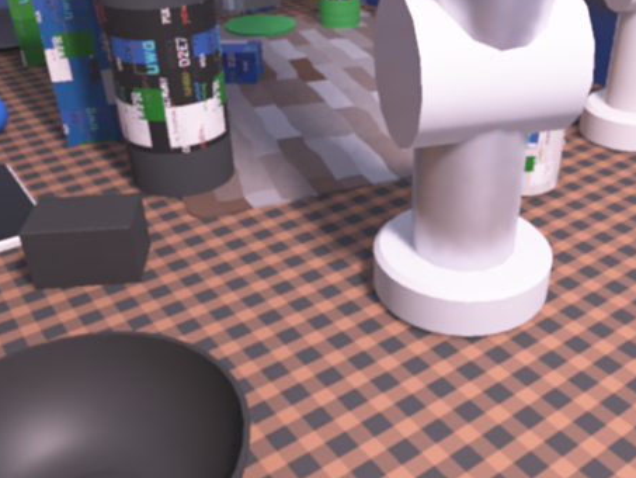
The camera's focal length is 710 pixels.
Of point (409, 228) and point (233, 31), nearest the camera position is point (409, 228).
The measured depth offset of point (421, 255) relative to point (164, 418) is 8.0cm.
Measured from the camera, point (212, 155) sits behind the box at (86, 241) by 11.4cm.
